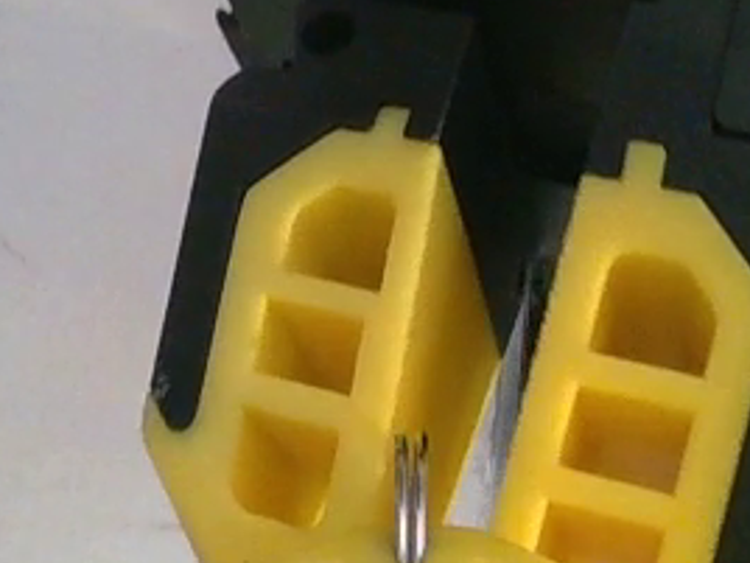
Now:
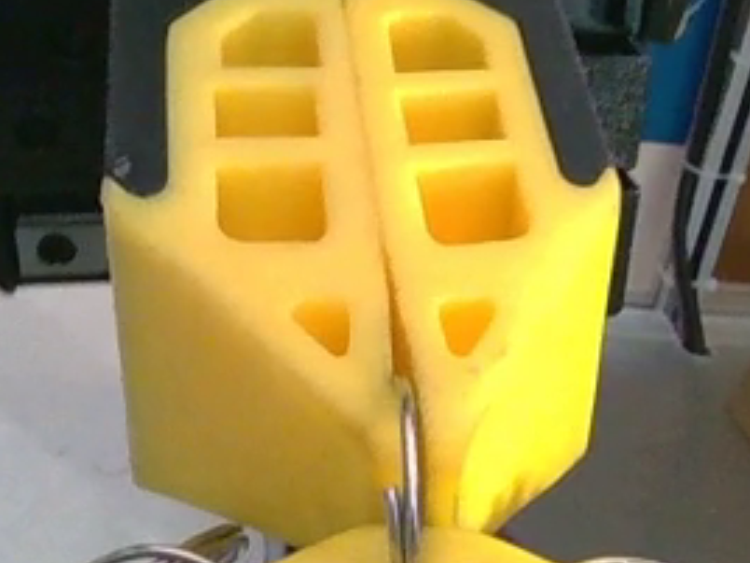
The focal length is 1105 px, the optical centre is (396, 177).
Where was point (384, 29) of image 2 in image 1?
moved
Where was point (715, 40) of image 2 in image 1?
out of view
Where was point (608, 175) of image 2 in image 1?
moved
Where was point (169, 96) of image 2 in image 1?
moved
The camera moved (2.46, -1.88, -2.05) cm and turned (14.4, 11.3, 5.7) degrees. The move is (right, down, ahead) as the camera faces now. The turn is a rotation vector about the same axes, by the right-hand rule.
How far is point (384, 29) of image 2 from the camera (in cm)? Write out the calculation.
Match in image 1: it moved, so can't triangulate
Depth ≈ 12.2 cm
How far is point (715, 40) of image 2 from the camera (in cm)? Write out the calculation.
Match in image 1: out of view, so can't triangulate
Depth ≈ 73.6 cm
